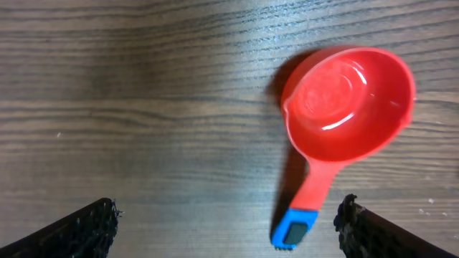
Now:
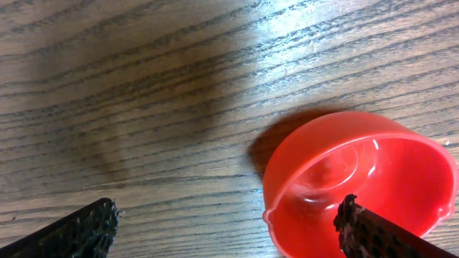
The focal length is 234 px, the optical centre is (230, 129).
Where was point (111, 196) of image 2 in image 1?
[165, 107]
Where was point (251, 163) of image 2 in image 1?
[271, 94]
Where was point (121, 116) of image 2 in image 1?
[186, 43]
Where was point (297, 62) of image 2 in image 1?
[316, 20]
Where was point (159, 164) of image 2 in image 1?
[206, 85]
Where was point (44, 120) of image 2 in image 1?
[130, 38]
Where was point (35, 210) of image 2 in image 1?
[106, 110]
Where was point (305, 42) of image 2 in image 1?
[323, 6]
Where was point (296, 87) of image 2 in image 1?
[313, 38]
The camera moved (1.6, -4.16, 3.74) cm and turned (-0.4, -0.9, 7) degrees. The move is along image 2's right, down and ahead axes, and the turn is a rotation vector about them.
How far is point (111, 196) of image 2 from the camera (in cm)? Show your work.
In image 1: (165, 107)
Lens distortion: small
Without the rotation = (165, 107) rotated by (0.4, 0.9, -7) degrees = (167, 113)
Shift in y = 113 - 196 = -83 px
Pixels from centre = 113 - 129 = -16 px
Depth = (focal length × move down - pixels from centre × move ahead) / shift = (234 × (-4.16) - (-16) × 3.74) / (-83) = (-973.44 - (-59.84)) / (-83) = -913.6 / (-83) = 11.0 cm
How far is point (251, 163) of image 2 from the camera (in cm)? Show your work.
In image 1: (271, 94)
Lens distortion: small
Without the rotation = (271, 94) rotated by (0.4, 0.9, -7) degrees = (270, 87)
Shift in y = 87 - 163 = -76 px
Pixels from centre = 87 - 129 = -42 px
Depth = (focal length × move down - pixels from centre × move ahead) / shift = (234 × (-4.16) - (-42) × 3.74) / (-76) = (-973.44 - (-157.08)) / (-76) = -816.36 / (-76) = 10.7 cm
